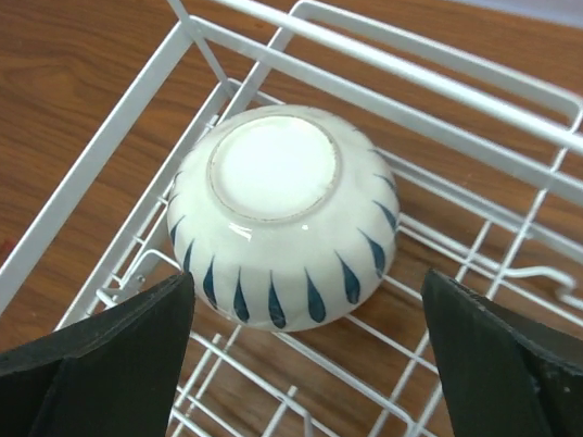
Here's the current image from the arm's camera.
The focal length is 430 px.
1. which direction does the white bowl at (284, 205) need to be dragged to reach the dish rack at (523, 167), right or left?
Right.
2. Please say whether the white bowl at (284, 205) is narrow enough for gripper fingers that open to 24 cm. (Y/N)
Y.
